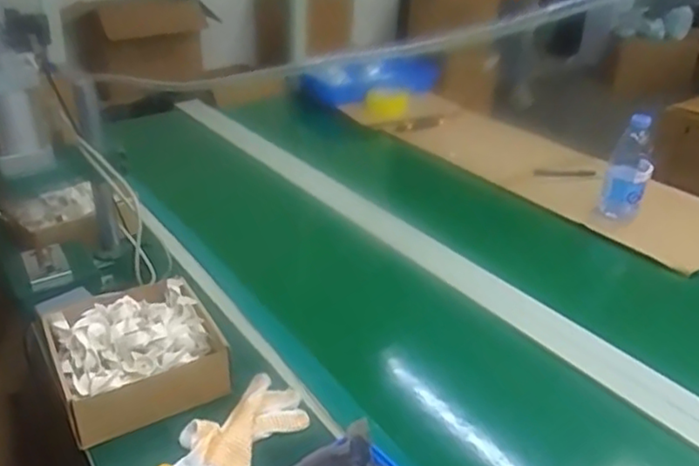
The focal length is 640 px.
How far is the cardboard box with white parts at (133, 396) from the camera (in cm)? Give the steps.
Opposite edges: (56, 386), (217, 325)
Actual span ≈ 22.1 cm
Span in the image = sqrt((217 - 56)^2 + (386 - 325)^2) = 172 px
Depth = focal length * actual span / span in the image = 640 * 22.1 / 172 = 82.2 cm
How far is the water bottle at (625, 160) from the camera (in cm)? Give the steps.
Opposite edges: (648, 115), (613, 220)
Actual span ≈ 20.9 cm
Span in the image = sqrt((648 - 613)^2 + (220 - 115)^2) = 111 px
Depth = focal length * actual span / span in the image = 640 * 20.9 / 111 = 120.5 cm
